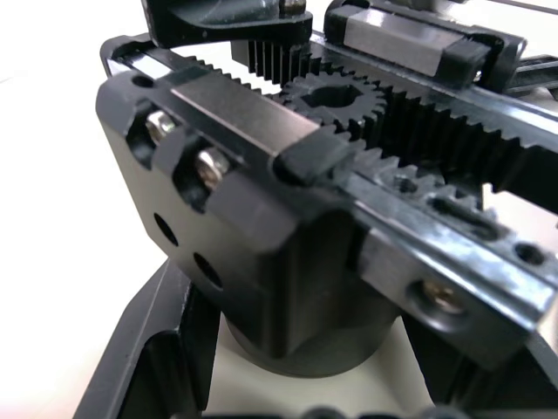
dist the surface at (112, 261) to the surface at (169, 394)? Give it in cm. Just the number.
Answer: 5.9
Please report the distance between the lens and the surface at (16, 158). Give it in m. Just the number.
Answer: 0.150
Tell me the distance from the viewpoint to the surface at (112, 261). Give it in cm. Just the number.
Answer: 10.8
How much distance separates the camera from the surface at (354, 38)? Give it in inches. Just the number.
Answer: 2.4
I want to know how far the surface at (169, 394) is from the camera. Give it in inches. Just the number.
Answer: 2.5
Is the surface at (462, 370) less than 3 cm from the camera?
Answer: No
